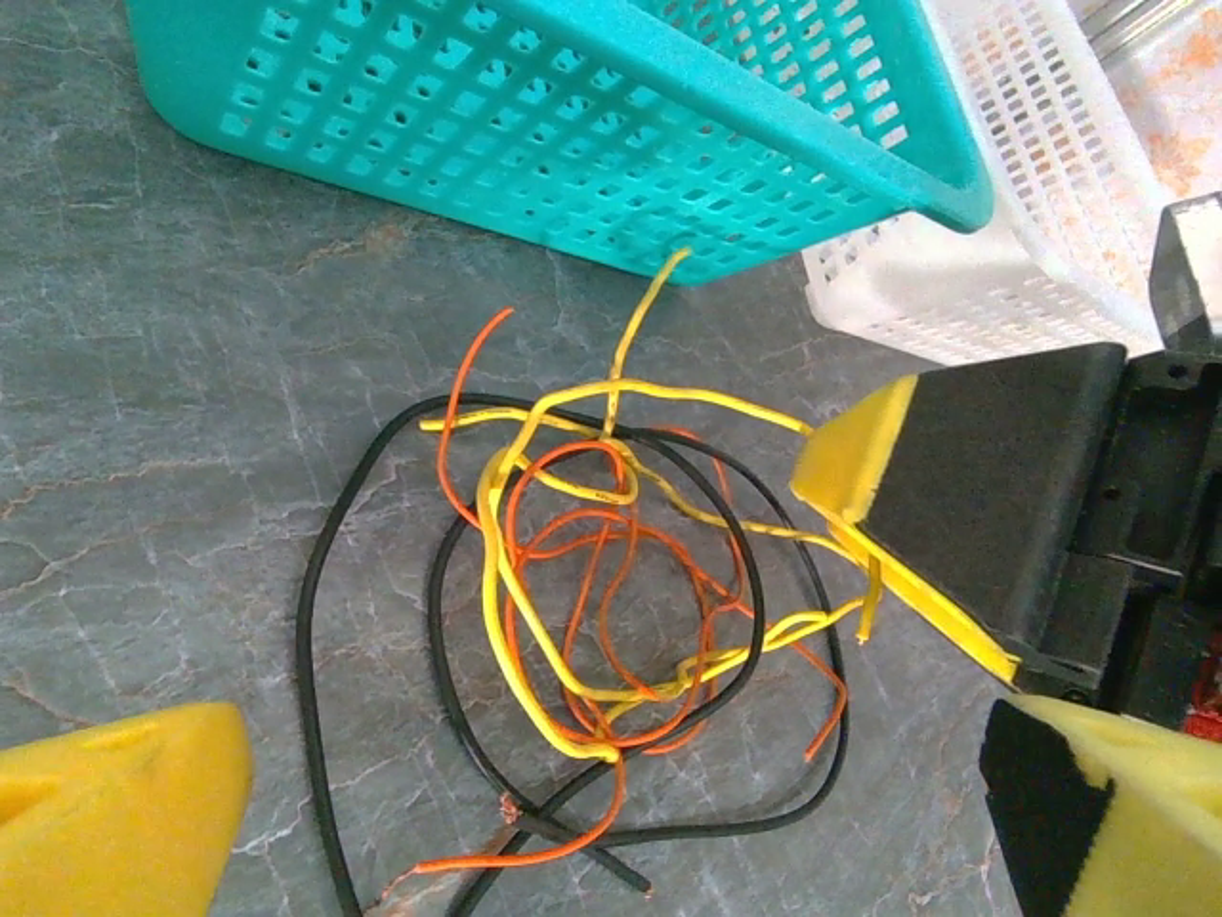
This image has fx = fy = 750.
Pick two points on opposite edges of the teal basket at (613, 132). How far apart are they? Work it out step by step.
Real size ≈ 23.2 cm
Opposite edges: (201, 141), (972, 141)
Size in the image = 972 − 201 = 771 px
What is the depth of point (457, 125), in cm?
18.4
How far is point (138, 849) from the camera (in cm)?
7.6
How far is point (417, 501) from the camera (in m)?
0.198
